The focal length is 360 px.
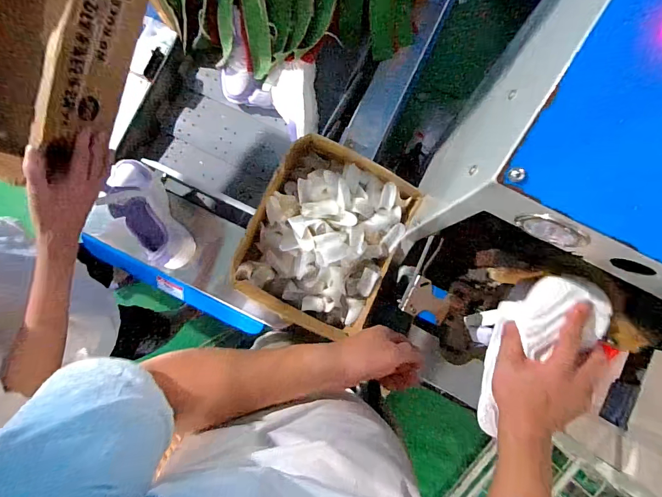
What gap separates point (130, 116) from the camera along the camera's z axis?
77.1 centimetres

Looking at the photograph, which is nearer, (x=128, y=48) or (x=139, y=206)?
(x=128, y=48)

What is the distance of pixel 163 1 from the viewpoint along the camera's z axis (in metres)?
0.705

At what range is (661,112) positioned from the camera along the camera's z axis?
0.242 metres

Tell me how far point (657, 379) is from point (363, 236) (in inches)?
34.96

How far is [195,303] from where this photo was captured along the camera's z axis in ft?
2.697

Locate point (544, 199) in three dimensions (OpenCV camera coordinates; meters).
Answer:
(0.159, -0.037, 0.269)

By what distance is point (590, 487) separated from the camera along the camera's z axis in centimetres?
97.7

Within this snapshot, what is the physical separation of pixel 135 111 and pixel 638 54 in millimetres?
853

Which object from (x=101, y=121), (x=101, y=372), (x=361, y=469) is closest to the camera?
(x=101, y=372)

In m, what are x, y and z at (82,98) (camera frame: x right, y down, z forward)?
(-0.320, -0.194, 0.452)

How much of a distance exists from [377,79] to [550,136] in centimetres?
57.9

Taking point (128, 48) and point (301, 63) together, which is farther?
point (301, 63)

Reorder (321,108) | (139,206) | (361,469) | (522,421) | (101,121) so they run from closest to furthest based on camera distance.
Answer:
(361,469), (522,421), (101,121), (139,206), (321,108)

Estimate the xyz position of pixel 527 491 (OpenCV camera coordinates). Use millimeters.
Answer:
(214, 265, 405)

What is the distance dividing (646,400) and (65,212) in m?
1.325

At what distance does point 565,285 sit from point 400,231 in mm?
290

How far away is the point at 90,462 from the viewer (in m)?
0.250

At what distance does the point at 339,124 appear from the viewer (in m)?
0.807

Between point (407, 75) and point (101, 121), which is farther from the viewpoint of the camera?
point (407, 75)

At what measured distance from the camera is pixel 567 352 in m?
0.418

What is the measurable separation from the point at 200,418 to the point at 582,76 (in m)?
0.470

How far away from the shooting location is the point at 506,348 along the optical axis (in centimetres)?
45.3
